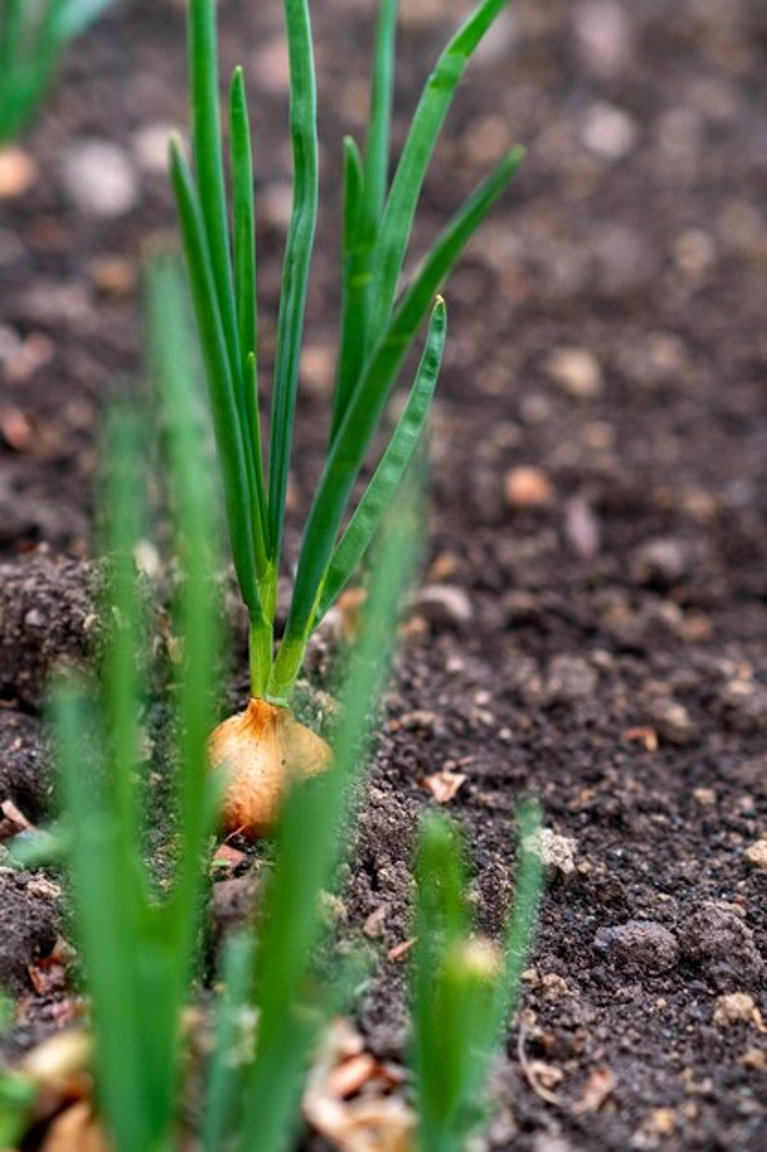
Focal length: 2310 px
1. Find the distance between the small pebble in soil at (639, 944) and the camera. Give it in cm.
about 44.5 cm
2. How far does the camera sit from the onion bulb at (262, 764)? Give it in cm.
about 44.3 cm
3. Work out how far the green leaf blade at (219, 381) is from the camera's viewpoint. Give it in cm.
about 42.0 cm
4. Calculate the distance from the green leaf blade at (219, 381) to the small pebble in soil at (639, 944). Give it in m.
about 0.135 m
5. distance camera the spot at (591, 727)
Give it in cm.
about 52.4 cm
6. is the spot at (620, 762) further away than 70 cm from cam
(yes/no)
no
